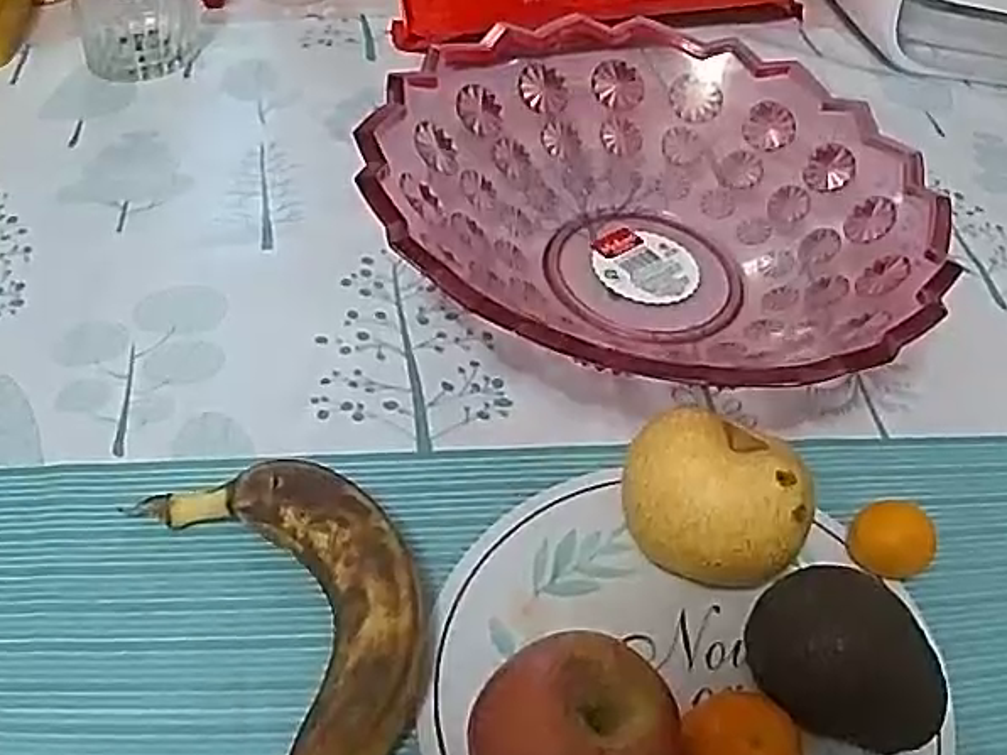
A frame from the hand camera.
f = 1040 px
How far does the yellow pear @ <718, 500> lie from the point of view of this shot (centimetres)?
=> 34.5 cm
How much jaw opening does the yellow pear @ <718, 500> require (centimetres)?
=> 7.1 cm
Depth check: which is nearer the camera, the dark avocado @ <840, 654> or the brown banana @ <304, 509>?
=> The dark avocado
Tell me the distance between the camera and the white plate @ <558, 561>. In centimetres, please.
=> 39.4 cm
